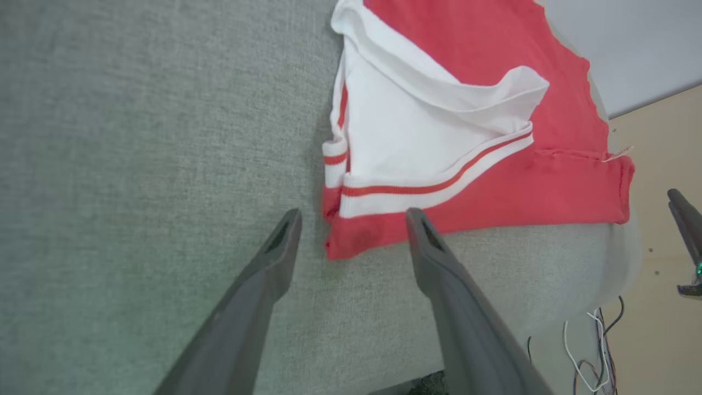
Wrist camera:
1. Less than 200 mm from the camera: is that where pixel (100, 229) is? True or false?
true
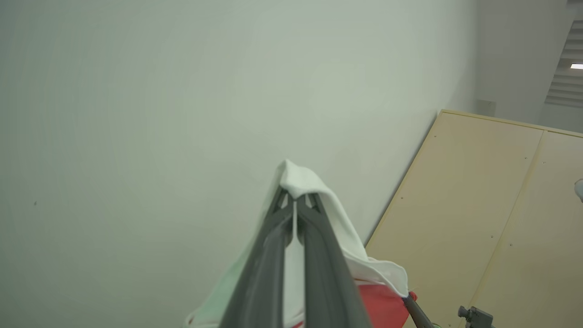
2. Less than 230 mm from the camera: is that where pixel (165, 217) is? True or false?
false
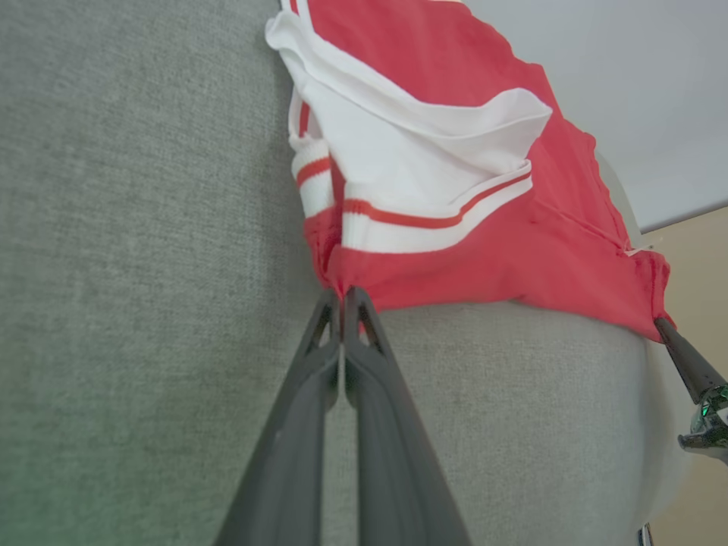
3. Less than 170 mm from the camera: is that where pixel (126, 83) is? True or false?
true
